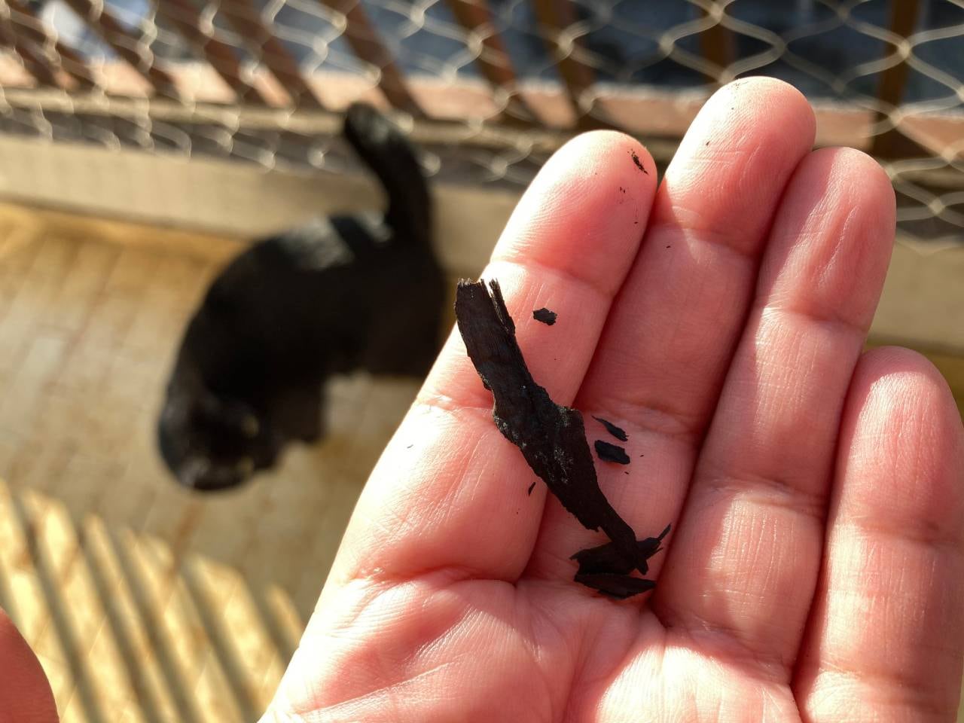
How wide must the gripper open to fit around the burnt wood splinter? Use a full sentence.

The width across the burnt wood splinter works out to 1.0 centimetres.

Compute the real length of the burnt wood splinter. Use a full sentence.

The span of the burnt wood splinter along its longest direction is 5.2 centimetres.

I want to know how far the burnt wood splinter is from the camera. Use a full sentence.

The camera is separated from the burnt wood splinter by 17.7 centimetres.

